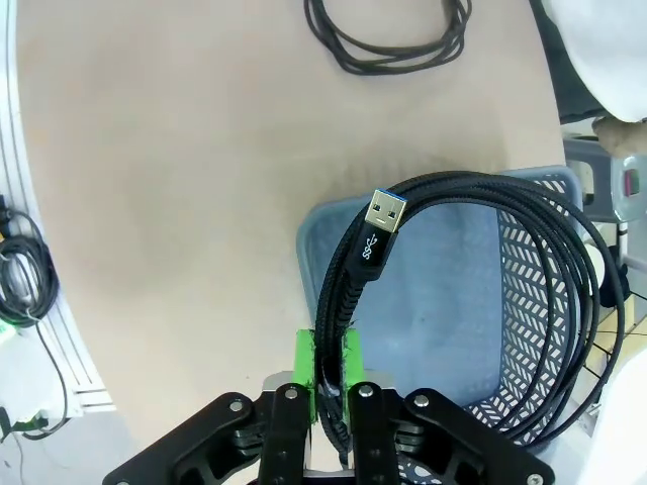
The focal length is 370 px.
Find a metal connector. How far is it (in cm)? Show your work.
Pixel: (385, 211)
Opposite edges: (379, 227), (392, 194)
Size in the image = sqrt((392 - 379)^2 + (227 - 194)^2) = 35 px
True size ≈ 1.2 cm
Distance = focal length * true size / size in the image = 370 * 1.2 / 35 = 12.7 cm
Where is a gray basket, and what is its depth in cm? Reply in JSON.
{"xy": [450, 320], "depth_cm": 38.0}
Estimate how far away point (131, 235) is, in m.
0.330
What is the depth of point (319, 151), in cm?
33.2
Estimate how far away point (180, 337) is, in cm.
35.8
